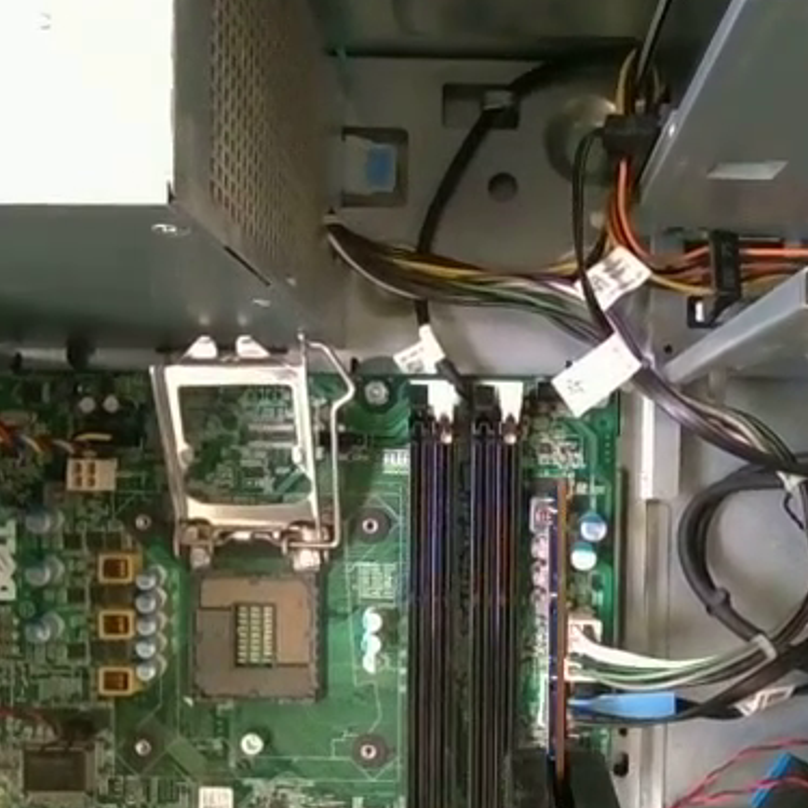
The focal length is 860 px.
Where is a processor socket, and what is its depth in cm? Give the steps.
Location: (256, 636)
Opposite edges: (195, 637), (316, 637)
Size in pixels = 316 - 195 = 121 px
True size: about 4.0 cm
Distance from the camera = focal length * true size / size in pixels = 860 * 4.0 / 121 = 28.4 cm
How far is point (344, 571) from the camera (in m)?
0.282
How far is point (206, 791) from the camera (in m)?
0.285
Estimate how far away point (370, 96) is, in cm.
28.7
